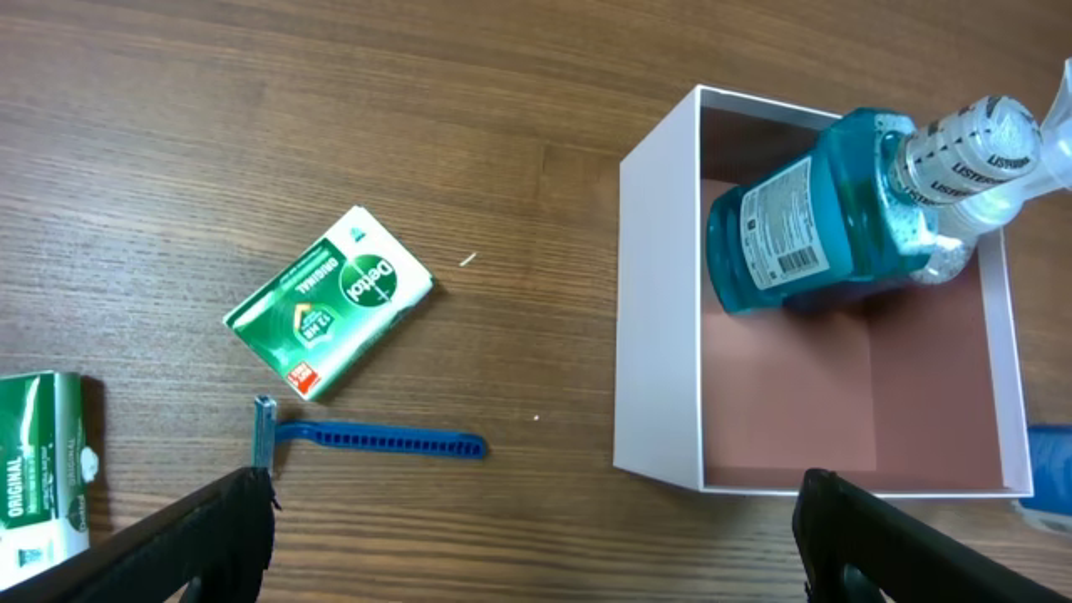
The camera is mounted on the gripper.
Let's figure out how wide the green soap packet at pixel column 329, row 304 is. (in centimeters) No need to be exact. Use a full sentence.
Measured across, the green soap packet at pixel column 329, row 304 comes to 5 cm.
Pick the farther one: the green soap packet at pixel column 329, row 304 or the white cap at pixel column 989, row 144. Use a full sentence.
Comparing the green soap packet at pixel column 329, row 304 with the white cap at pixel column 989, row 144, the object at greater depth is the green soap packet.
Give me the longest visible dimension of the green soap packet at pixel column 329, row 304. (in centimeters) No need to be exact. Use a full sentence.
The longest visible dimension of the green soap packet at pixel column 329, row 304 is 9 cm.
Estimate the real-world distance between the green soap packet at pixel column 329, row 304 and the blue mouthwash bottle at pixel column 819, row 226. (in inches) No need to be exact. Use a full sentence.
In the real scene, the green soap packet at pixel column 329, row 304 and the blue mouthwash bottle at pixel column 819, row 226 are separated by 9 in, point to point.
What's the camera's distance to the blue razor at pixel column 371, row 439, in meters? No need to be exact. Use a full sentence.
The blue razor at pixel column 371, row 439 is at a depth of 0.28 m.
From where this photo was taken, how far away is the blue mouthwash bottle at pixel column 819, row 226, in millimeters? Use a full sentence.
The depth of the blue mouthwash bottle at pixel column 819, row 226 is 255 mm.
